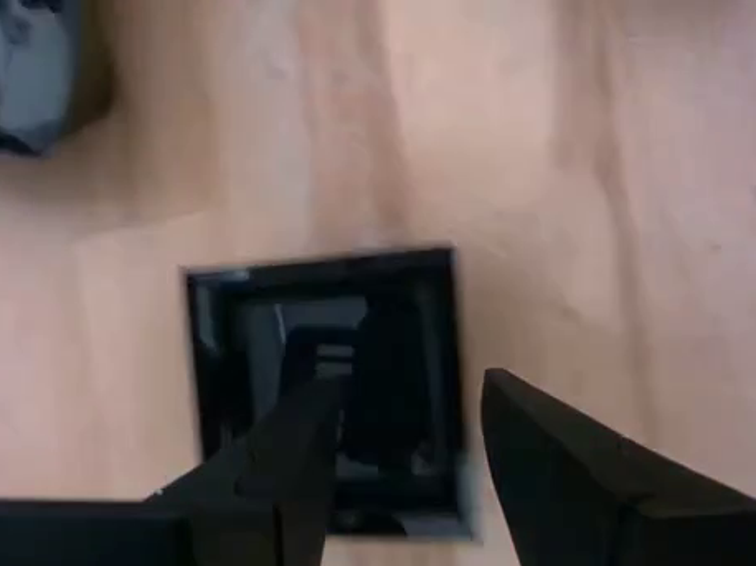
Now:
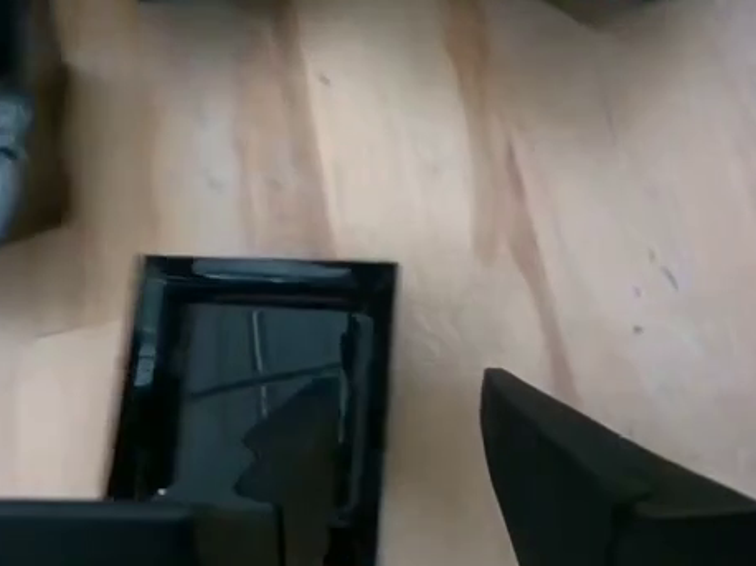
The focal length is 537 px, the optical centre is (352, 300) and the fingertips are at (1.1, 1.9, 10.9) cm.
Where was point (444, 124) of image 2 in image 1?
[532, 9]
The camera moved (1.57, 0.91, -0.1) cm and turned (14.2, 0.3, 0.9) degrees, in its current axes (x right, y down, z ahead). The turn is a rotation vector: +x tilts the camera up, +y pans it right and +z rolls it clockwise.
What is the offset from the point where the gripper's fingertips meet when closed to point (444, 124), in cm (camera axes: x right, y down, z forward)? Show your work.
In image 1: (532, 9)
Lens distortion: small
With the camera's turn undone = (532, 9) rotated by (-14.2, -0.3, -0.9) degrees = (509, 161)
Shift in x = 509 - 444 = 65 px
Pixels from centre = 509 - 352 = 157 px
Depth = (focal length * move right - pixels from centre * move ahead) / shift = (537 * 1.57 - 157 * (-0.1)) / 65 = (843.09 - (-15.7)) / 65 = 858.79 / 65 = 13.2 cm
Right of the camera = (x - centre x) * depth / focal length = (444 - 352) * 13.2 / 537 = 2.3 cm
Down from the camera = (y - centre y) * depth / focal length = (124 - 300) * 13.2 / 537 = -4.3 cm
From the fingertips = (right, down, depth) - fingertips = (2.3, -4.3, 13.2) - (1.1, 1.9, 10.9) = (1.2, -6.2, 2.3) cm
Would the fingertips close on that exact spot? no
